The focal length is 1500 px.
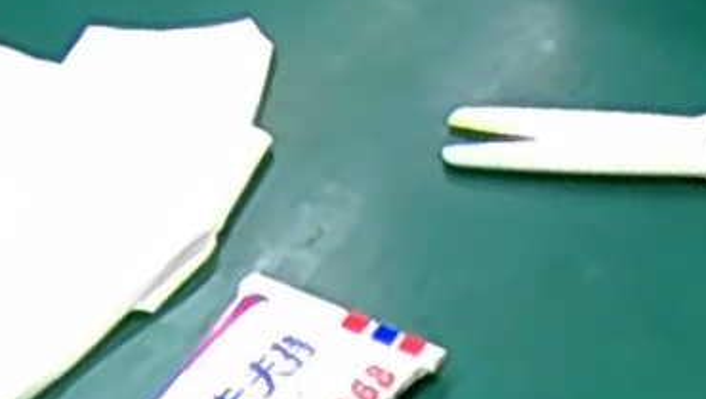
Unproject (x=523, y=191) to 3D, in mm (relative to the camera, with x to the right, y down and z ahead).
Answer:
(44, -2, 382)

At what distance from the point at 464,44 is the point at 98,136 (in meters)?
0.109

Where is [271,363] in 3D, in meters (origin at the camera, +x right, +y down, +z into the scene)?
(-0.017, 0.034, 0.315)

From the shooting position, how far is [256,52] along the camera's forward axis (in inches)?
16.80

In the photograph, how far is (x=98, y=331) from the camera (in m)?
0.349

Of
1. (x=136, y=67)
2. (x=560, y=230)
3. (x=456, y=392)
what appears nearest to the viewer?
(x=456, y=392)

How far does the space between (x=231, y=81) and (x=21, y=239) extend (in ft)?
0.252

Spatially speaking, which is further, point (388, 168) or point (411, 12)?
point (411, 12)

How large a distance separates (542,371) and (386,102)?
10.4 cm

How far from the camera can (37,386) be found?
338 millimetres

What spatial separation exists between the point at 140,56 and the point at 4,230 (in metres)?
0.072

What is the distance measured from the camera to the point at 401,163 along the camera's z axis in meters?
0.389

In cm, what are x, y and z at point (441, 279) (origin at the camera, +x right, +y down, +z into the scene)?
(2.1, 1.9, 36.0)

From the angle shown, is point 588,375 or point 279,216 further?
point 279,216

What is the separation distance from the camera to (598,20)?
1.460ft

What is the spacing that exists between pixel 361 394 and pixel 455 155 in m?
0.096

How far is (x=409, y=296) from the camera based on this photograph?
0.356 m

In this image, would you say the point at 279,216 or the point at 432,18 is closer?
the point at 279,216

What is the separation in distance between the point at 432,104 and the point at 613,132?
5.1cm

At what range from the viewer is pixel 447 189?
38.4 cm

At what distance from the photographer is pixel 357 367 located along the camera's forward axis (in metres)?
0.321

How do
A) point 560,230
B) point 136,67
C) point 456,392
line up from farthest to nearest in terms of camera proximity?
point 136,67, point 560,230, point 456,392

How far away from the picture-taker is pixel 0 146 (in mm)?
398
